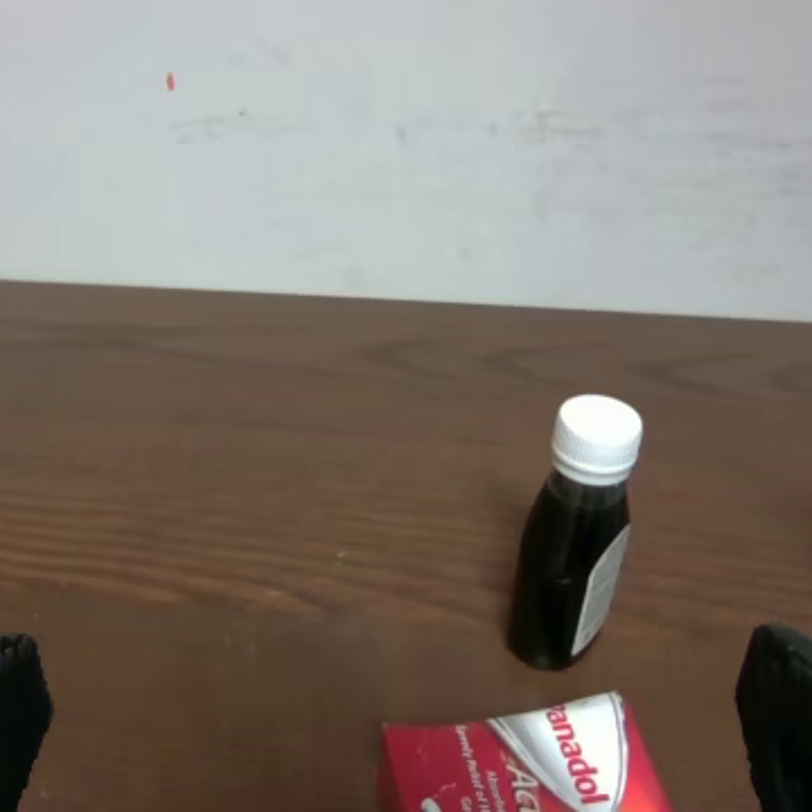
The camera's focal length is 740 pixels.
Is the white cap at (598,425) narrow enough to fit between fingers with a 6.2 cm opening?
Yes.
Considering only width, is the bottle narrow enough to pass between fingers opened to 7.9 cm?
Yes.
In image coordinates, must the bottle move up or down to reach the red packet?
Down.
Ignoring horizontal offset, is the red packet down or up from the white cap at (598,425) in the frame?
Down.
